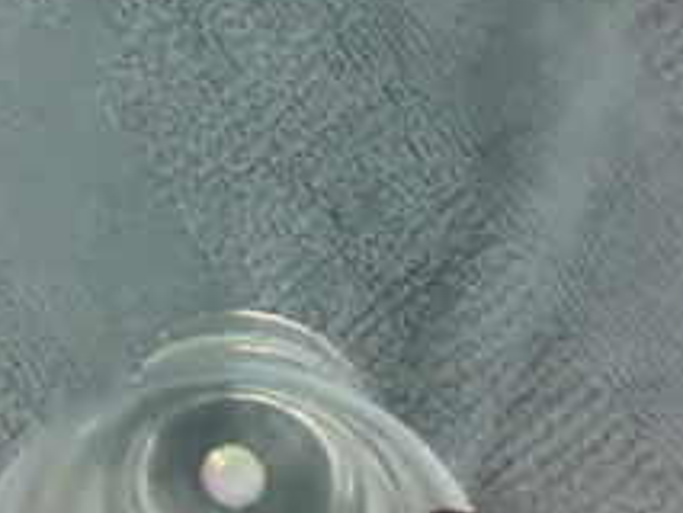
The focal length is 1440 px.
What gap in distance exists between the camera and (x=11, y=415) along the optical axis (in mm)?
368

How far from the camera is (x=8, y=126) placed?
0.360 metres

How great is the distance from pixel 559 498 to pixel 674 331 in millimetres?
51

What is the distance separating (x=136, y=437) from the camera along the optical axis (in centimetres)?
34.7

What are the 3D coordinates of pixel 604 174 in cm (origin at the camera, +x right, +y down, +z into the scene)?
(6.6, -2.1, 37.0)

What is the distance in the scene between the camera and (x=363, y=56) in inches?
14.29

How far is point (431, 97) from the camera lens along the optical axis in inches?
14.37

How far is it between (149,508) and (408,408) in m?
0.071

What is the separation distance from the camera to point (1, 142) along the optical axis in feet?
1.183

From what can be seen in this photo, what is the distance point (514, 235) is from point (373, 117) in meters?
0.047

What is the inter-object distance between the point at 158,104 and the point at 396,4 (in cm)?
6.5

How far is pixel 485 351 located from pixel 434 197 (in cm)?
4.1

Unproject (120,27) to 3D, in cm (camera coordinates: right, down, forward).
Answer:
(-5.6, -5.8, 35.9)

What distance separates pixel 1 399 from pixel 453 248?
121mm

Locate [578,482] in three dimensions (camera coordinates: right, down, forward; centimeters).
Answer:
(6.0, 5.7, 37.6)

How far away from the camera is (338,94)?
0.363 metres

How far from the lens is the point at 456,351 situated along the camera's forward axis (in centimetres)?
37.1

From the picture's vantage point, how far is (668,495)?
0.378 m
